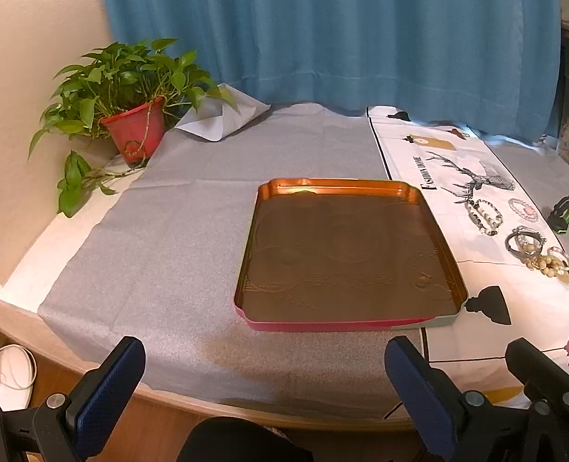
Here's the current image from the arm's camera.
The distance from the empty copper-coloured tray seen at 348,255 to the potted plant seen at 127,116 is 0.505 m.
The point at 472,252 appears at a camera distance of 0.324 m.
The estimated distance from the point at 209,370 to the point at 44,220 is 0.519 m.
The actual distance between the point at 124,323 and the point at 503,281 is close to 0.468 m.
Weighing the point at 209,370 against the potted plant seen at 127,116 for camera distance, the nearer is the point at 209,370.
